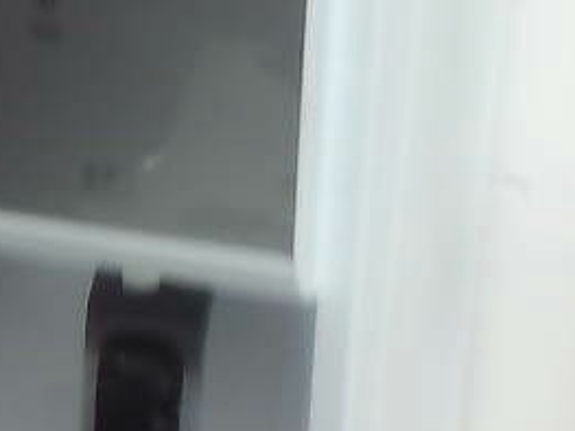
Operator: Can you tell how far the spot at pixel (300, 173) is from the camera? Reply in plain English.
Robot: The spot at pixel (300, 173) sits 28.2 centimeters from the camera.
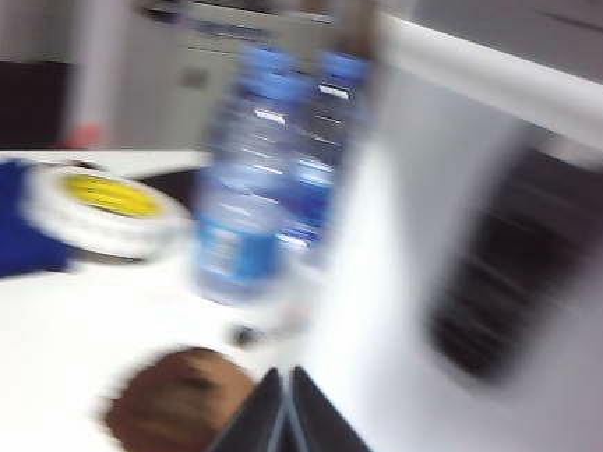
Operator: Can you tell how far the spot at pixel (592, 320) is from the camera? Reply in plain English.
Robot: The spot at pixel (592, 320) sits 18.0 centimeters from the camera.
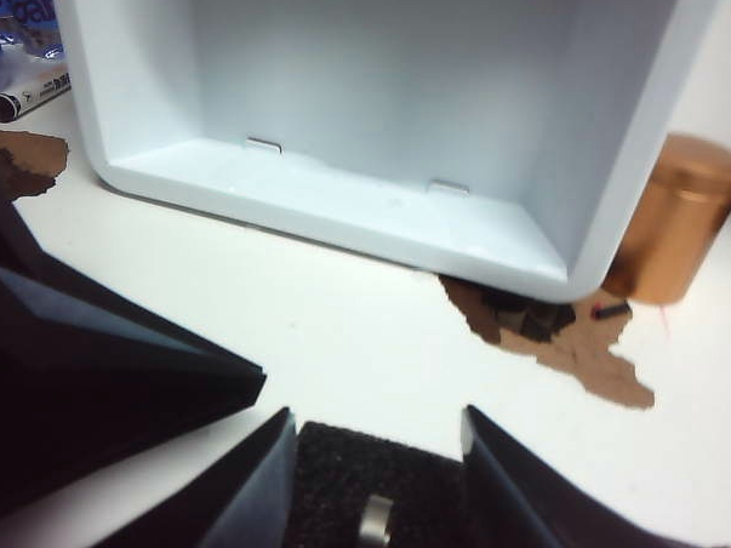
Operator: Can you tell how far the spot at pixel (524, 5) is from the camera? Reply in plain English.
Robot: The spot at pixel (524, 5) sits 22.3 centimeters from the camera.
